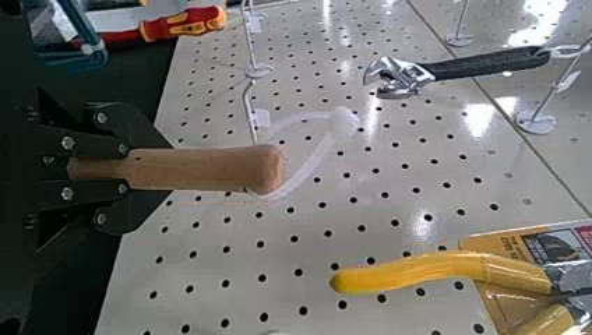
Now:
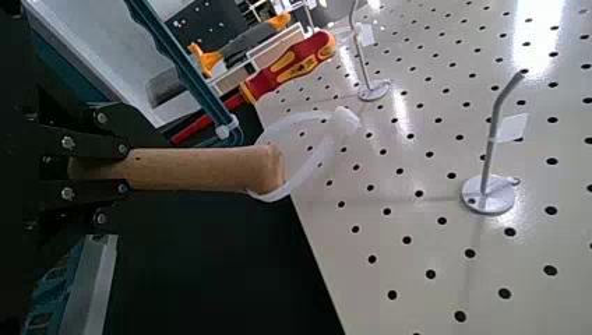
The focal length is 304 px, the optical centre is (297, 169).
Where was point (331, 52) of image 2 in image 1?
[219, 26]
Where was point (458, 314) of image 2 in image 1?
[196, 223]
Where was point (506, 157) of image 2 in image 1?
[292, 145]
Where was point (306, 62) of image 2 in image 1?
[195, 25]
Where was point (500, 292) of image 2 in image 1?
[226, 218]
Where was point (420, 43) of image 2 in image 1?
[312, 49]
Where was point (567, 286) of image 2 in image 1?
[259, 224]
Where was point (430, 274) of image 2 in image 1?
[198, 198]
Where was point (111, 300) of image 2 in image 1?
out of view
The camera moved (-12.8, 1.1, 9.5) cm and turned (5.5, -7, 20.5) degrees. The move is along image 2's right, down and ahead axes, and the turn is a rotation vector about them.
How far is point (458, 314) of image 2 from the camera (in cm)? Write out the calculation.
Same point in image 1: (196, 223)
Lens distortion: small
Without the rotation = (196, 223) rotated by (-5.5, 7, -20.5) degrees = (263, 277)
Parallax in x = 263 − 458 = -195 px
Pixels from centre = 263 − 297 = -34 px
Depth = (focal length × move right − pixels from centre × move ahead) / parallax = (304 × (-12.8) − (-34) × 9.5) / (-195) = (-3891.2 − (-323)) / (-195) = -3568.2 / (-195) = 18.3 cm
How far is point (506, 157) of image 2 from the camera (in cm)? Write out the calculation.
Same point in image 1: (292, 145)
Lens distortion: small
Without the rotation = (292, 145) rotated by (-5.5, 7, -20.5) degrees = (326, 170)
Parallax in x = 326 − 506 = -180 px
Pixels from centre = 326 − 297 = 29 px
Depth = (focal length × move right − pixels from centre × move ahead) / parallax = (304 × (-12.8) − 29 × 9.5) / (-180) = (-3891.2 − 275.5) / (-180) = -4166.7 / (-180) = 23.1 cm
